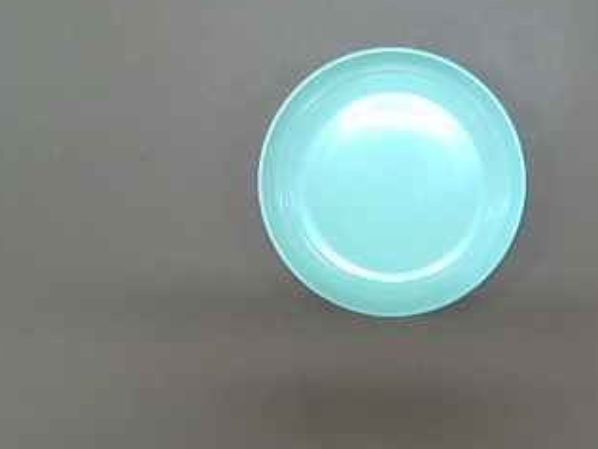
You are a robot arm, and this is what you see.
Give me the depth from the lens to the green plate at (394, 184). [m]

The green plate at (394, 184) sits about 0.559 m away.

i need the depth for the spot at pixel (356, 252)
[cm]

It's roughly 56.7 cm from the lens.

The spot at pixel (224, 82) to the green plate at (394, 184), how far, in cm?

Just about 15.2 cm.

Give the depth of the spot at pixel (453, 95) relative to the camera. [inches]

I'd say 21.4 in.

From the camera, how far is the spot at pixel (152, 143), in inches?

23.2 in, roughly.

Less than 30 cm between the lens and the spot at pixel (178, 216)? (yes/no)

no

